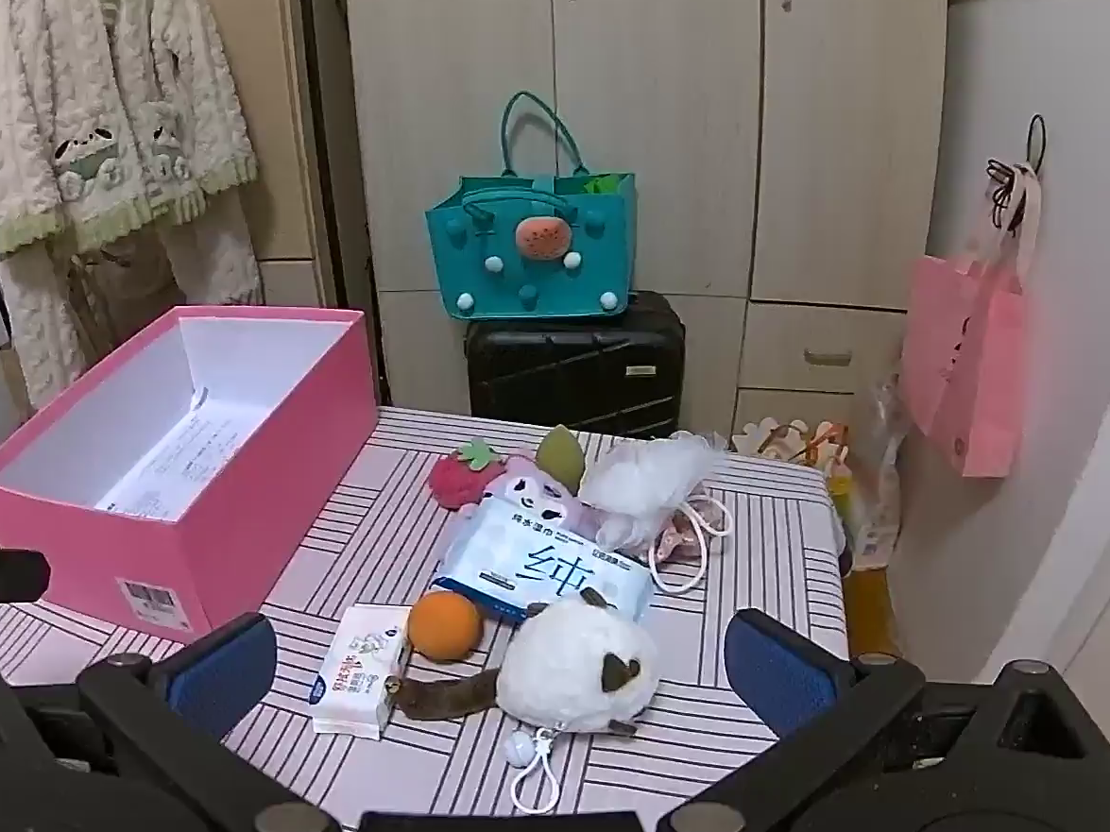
### From the middle of the image, which direction, right or left, should a sideways sweep go so that it meets the pink shoebox on its way to the border?
left

### To hide the pink shoebox, which half of the photo should you cover, the left or right?
left

